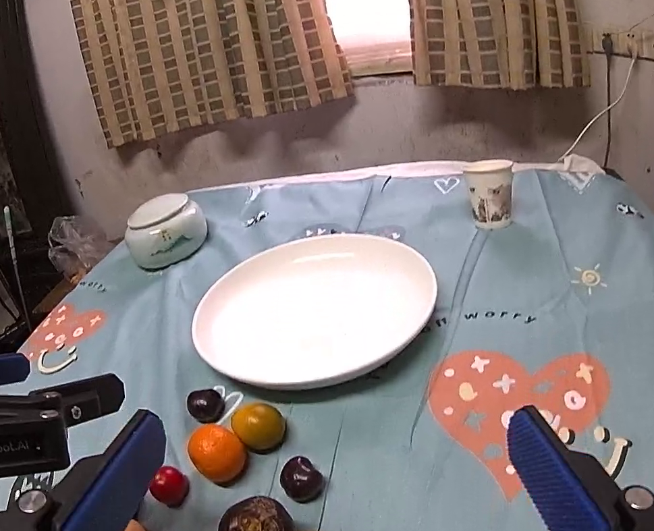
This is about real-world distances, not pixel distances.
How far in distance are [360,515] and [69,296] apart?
572 millimetres

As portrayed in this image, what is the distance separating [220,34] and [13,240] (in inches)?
50.41

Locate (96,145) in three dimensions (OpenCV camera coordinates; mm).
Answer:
(-912, -488, 1417)

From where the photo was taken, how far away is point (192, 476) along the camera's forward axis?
0.958 ft

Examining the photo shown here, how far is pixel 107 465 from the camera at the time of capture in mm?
77

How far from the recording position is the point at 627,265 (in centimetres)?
37.7

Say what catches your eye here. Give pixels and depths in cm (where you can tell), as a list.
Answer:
- lidded pale green jar [166, 231]: 58.8 cm
- dark plum [205, 405]: 33.8 cm
- white plate [222, 353]
- yellow-green citrus [259, 427]: 29.5 cm
- paper cup [490, 194]: 49.7 cm
- red cherry-like fruit [169, 486]: 26.4 cm

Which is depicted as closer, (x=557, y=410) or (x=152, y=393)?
(x=557, y=410)

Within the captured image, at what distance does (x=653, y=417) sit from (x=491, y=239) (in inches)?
12.03

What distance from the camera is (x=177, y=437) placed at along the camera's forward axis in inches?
12.91

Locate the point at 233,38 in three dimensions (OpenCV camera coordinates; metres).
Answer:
(-0.255, -0.621, 0.989)

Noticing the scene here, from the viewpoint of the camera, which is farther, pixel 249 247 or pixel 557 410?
pixel 249 247

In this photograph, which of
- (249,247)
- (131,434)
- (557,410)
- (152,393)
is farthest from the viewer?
(249,247)

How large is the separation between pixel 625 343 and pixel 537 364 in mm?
93

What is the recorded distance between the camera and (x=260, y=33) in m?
0.996

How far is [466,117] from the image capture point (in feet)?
3.581

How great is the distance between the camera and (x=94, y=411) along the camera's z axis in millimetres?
143

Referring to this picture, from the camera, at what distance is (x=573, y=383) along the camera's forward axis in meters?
0.287
